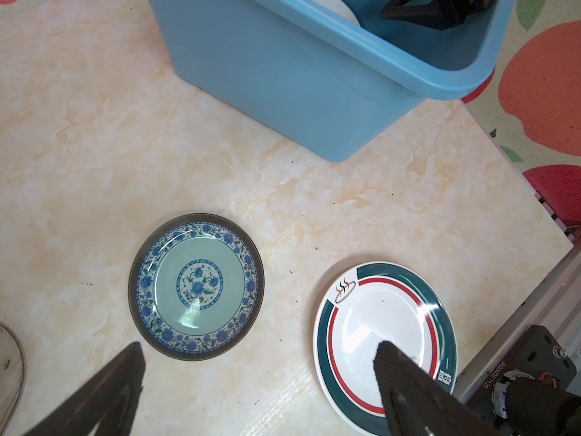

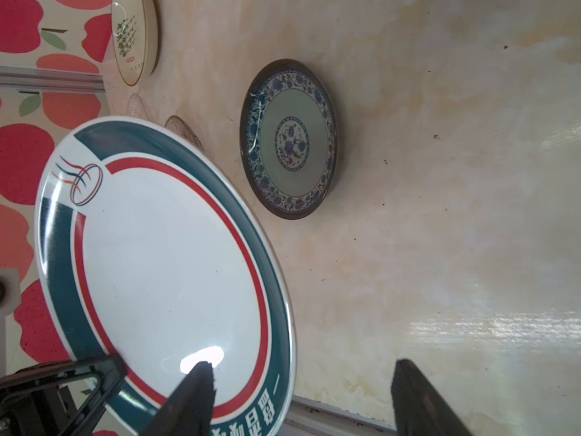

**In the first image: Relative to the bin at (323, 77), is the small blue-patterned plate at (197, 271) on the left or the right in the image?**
Left

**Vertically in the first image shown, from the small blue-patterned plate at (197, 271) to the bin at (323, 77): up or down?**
Up

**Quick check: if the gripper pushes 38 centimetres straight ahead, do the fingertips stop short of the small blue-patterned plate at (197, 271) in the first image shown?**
No

